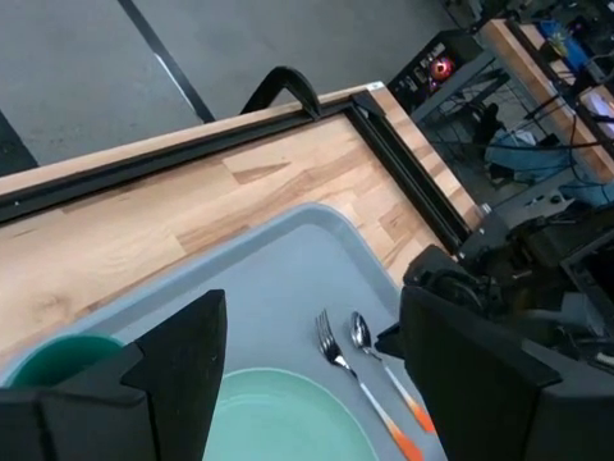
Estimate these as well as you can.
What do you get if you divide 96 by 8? Twelve
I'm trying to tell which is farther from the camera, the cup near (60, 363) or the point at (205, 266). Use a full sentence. Comparing the point at (205, 266) and the cup near (60, 363), the more distant object is the point at (205, 266).
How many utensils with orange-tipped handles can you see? There are two of them.
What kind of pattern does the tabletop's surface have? It has a light wood grain made up of joined strips in different tan shades.
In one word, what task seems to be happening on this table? Tableware-handling
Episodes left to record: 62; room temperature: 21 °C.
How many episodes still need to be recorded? There are 62 episodes left to record.
